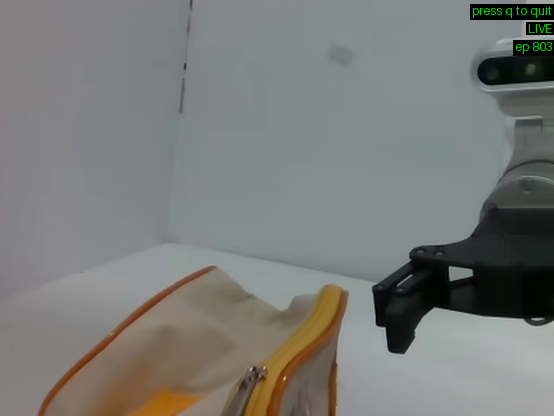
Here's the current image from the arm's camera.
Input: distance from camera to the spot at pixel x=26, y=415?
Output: 0.484 m
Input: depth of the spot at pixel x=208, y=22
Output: 0.872 m
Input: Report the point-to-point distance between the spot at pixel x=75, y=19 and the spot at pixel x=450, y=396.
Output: 0.456 m
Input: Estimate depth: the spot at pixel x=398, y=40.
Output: 0.830 m
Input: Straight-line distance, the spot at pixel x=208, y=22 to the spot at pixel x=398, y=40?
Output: 0.213 m
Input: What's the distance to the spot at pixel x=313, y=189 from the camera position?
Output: 0.891 m
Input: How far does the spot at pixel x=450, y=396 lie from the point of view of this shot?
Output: 0.580 m
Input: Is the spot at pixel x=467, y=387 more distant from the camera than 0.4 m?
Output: yes
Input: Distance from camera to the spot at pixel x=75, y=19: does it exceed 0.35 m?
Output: yes
